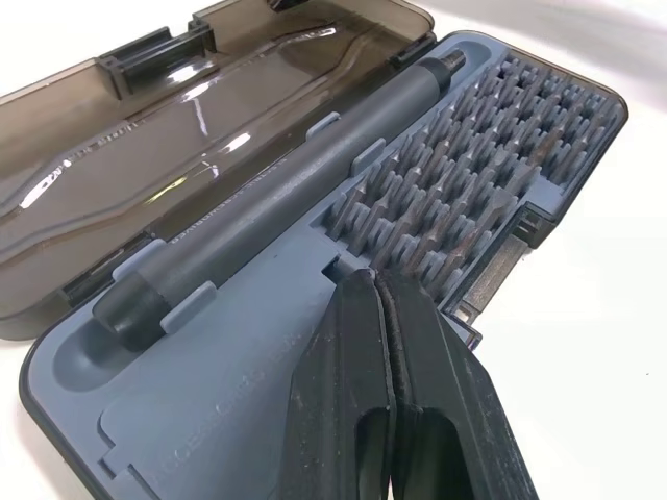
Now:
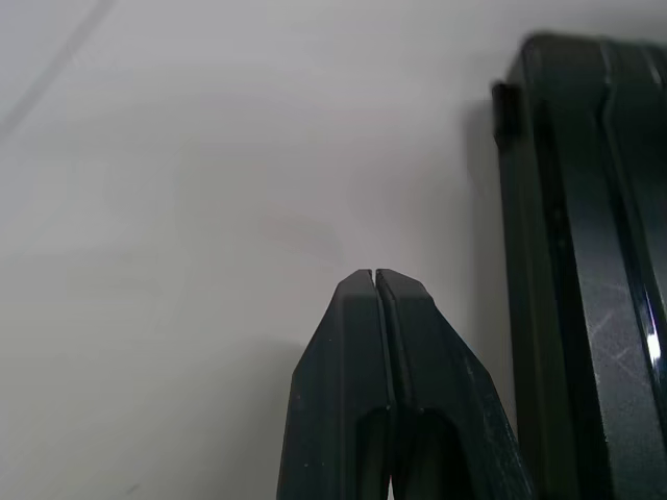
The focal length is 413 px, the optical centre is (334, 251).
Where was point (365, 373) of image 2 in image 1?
on the gripper
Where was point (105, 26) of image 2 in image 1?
out of view
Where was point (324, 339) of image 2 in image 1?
on the gripper
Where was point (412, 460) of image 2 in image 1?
on the gripper
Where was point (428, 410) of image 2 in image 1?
on the gripper
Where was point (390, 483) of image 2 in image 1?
on the gripper
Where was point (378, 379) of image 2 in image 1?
on the gripper
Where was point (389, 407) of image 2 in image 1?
on the gripper
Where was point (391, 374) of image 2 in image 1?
on the gripper
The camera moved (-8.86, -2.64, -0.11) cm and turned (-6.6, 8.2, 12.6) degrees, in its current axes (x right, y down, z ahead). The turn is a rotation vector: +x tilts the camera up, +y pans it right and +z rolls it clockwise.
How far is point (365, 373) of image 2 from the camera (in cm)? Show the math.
Match in image 1: it moves with the camera, so can't triangulate
Depth ≈ 6.1 cm
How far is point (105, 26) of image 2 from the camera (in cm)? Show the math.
Match in image 1: out of view, so can't triangulate
Depth ≈ 19.2 cm
